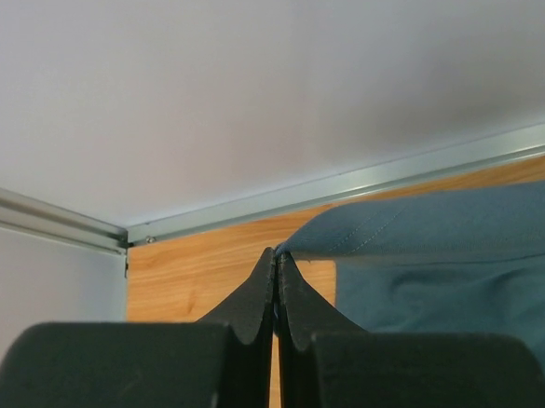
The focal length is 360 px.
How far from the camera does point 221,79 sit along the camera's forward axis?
247mm

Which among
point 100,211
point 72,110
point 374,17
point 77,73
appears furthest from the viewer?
point 100,211

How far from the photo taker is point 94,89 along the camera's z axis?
245 mm

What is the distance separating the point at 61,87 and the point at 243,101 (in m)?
0.121

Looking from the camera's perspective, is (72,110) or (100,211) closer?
(72,110)

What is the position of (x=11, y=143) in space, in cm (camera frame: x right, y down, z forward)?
(-21.2, -4.9, 29.8)

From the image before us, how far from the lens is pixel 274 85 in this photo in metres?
0.255

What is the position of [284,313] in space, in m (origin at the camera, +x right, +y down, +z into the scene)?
(0.003, 0.026, 0.086)

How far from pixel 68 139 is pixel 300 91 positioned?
0.628 feet

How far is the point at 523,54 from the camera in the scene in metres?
0.242

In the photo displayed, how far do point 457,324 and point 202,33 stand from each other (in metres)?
0.296

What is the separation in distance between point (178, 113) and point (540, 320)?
32.2 centimetres

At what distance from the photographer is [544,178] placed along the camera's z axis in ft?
1.006

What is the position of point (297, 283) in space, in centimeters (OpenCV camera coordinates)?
(0.8, 2.4, 10.8)

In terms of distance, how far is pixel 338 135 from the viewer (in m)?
0.323

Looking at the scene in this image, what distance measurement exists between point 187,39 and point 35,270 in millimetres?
336

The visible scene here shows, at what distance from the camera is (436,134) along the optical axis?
0.332m

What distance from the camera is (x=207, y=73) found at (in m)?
0.240

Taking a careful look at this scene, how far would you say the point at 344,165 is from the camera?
376 millimetres

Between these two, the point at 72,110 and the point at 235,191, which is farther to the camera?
the point at 235,191

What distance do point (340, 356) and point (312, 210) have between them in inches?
14.06

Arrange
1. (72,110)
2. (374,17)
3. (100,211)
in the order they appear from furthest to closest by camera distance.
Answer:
(100,211) → (72,110) → (374,17)

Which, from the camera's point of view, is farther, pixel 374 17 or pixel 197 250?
pixel 197 250
